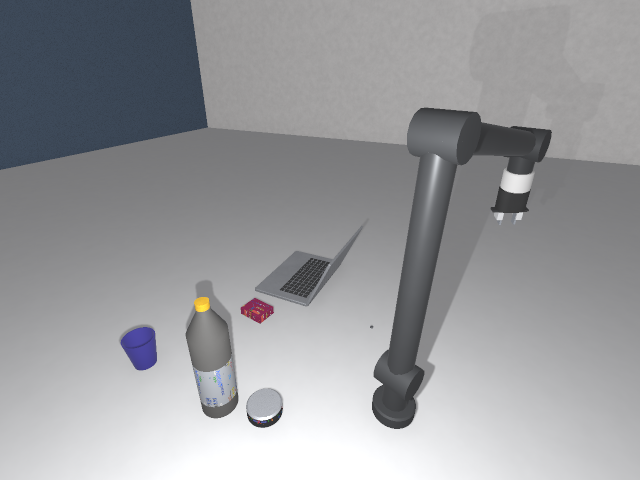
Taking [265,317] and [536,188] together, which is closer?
[265,317]

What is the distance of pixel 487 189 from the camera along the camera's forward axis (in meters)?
2.35

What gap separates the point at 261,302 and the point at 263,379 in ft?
0.98

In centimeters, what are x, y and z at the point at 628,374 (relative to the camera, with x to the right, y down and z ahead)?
(85.1, 37.1, 91.7)

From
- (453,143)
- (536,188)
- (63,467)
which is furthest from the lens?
(536,188)

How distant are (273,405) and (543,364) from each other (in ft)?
2.50

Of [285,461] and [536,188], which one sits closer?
[285,461]

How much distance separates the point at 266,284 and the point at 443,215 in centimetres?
83.9

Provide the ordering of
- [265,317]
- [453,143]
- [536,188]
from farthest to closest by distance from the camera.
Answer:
[536,188] > [265,317] > [453,143]

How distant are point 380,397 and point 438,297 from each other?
53.4 cm

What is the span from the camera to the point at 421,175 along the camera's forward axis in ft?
1.79

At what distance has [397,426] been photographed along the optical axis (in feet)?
2.50

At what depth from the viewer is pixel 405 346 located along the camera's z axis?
0.68 metres

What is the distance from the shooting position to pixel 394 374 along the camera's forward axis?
2.378ft

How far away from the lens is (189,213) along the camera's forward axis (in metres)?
1.90

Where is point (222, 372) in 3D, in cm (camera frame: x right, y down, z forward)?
(-21.6, 29.3, 73.7)

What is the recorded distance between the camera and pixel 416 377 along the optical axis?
0.72 m

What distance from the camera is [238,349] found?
984mm

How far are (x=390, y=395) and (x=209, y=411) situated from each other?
423 millimetres

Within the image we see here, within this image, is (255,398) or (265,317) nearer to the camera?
(255,398)

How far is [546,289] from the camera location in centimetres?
127.3

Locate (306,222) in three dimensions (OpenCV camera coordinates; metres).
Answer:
(-0.073, -0.095, 1.809)

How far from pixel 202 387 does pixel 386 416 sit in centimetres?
42.3
